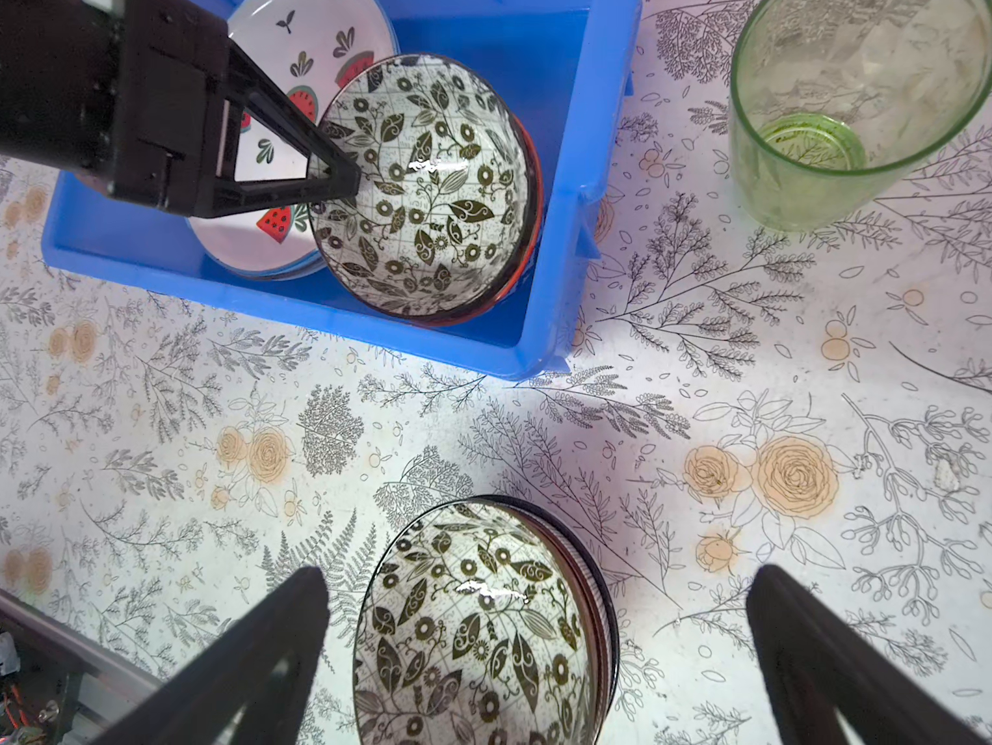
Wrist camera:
Q1. Which way should you move, and how far in each direction, so you point directly at the green tumbler at pixel (859, 99)? Answer in a sentence.
A1. Shift 0.166 m right and 0.091 m up.

Q2. How far should the hand move laterally to line up with the bowl at pixel (426, 187)? Tell me briefly.
A2. Probably 0.061 m left.

Q3. Can you confirm the watermelon plate at pixel (319, 38) lies to the right of the end effector? (Y/N)
A3. N.

Q4. Is it an upward or downward move in the gripper's image to point at the watermelon plate at pixel (319, 38)? Tell me briefly.
A4. Up.

